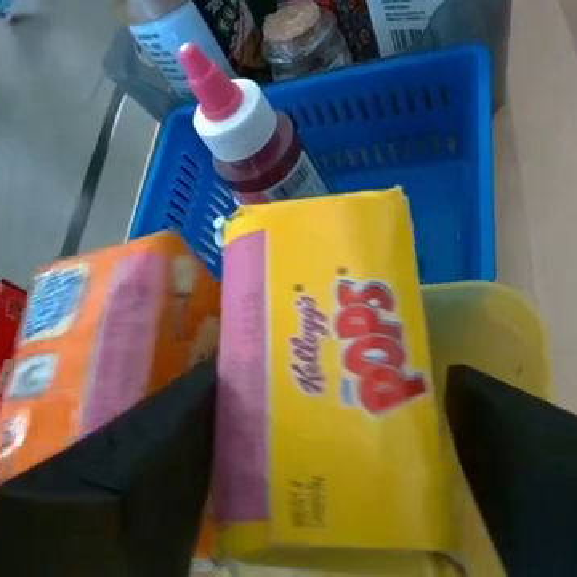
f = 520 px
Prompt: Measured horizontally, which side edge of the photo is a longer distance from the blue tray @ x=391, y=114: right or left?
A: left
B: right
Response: A

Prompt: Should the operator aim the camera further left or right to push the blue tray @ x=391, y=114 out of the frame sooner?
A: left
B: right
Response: A

